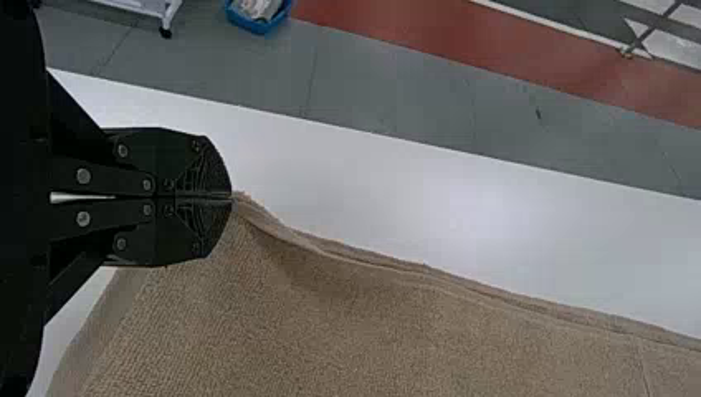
**Question:** is the camera less than 0.12 meters away from the towel located at (356, 330)
(Y/N)
**Answer:** N

**Question:** How much distance separates the camera from the spot at (486, 55)? Answer in m.
**Answer:** Roughly 2.18 meters

**Question:** I'm trying to figure out if the spot at (498, 81) or the spot at (194, 43) is closer to the camera. Which?
**Answer:** The spot at (194, 43)

**Question:** The spot at (313, 285) and the spot at (539, 126): which of them is farther from the lens?
**Answer:** The spot at (539, 126)

**Question:** More than 2.8 meters between the camera and the spot at (572, 159)? (Y/N)
**Answer:** N

**Question:** Based on this photo, what's the distance between the spot at (313, 285) and the spot at (194, 43)? Answer in m.
**Answer:** Roughly 1.63 meters

